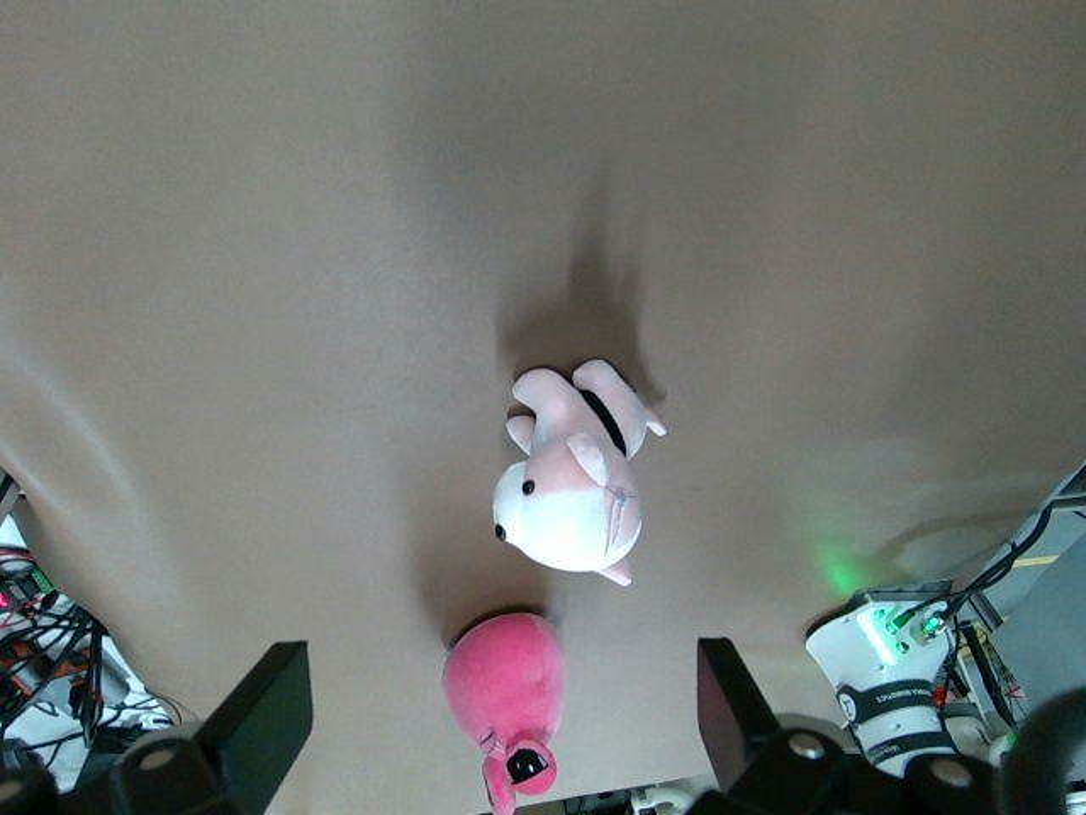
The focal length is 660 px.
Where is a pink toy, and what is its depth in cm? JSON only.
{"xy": [567, 505], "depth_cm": 47.9}
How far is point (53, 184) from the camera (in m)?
0.409
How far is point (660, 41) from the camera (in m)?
0.407
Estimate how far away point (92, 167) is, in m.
0.405
